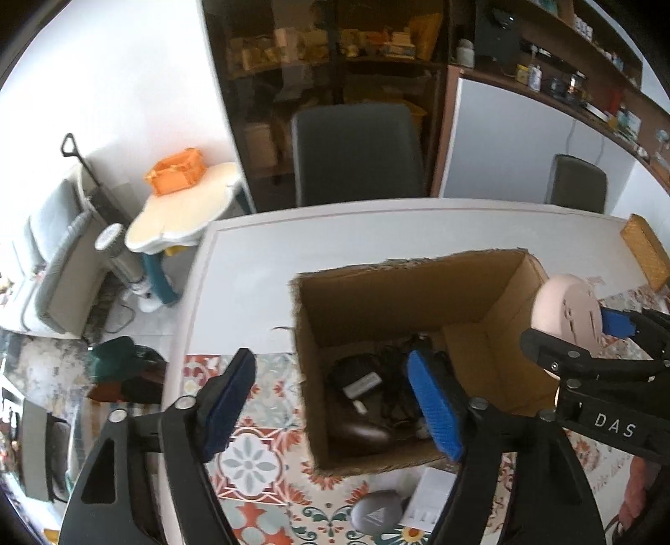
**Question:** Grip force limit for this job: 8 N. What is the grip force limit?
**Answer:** 8 N

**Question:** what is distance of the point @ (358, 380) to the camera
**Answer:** 9.9 inches.

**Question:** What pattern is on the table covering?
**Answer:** It has a colourful patchwork of floral, tile-like designs.

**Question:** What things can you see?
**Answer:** There is a table with an open box on it, chairs, a sofa, an orange basket, a glass-fronted cabinet and black gripper arms.

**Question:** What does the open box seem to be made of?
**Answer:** Brown cardboard

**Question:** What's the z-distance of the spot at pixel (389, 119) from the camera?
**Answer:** 25.0 inches.

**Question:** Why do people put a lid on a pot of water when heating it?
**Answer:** To keep heat in so it boils faster

